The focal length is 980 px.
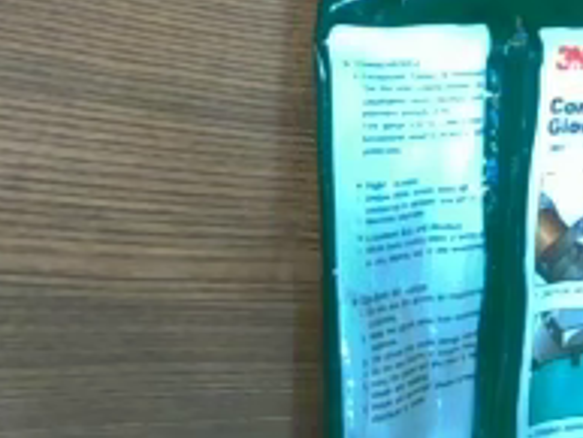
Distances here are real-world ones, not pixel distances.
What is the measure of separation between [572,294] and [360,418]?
8.6 cm

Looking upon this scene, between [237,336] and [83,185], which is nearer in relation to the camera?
[83,185]

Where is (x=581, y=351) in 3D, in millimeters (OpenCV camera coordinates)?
(98, 45, 327)

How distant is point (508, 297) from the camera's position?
314 mm

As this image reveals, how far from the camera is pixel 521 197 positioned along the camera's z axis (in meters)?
0.310

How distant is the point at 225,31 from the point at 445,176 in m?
0.078

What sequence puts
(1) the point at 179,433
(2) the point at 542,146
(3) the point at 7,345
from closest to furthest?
1. (3) the point at 7,345
2. (1) the point at 179,433
3. (2) the point at 542,146

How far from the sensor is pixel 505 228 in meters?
0.310

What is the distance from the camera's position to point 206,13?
0.269 m

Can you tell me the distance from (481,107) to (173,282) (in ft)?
0.342

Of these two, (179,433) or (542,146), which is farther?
(542,146)

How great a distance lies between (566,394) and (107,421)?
14.9cm

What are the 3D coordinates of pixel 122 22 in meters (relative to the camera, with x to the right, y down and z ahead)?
(-0.043, -0.051, 0.260)

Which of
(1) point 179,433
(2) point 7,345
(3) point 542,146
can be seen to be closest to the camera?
(2) point 7,345

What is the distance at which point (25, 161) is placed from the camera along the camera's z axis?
256 mm

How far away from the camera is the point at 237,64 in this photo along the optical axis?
0.900 feet

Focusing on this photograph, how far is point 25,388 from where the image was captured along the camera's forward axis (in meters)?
0.266

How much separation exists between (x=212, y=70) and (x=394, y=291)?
8.3 centimetres

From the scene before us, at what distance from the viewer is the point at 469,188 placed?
29.7 centimetres

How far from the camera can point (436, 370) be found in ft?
0.999

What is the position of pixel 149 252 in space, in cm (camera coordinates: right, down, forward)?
(-3.7, 0.8, 27.3)
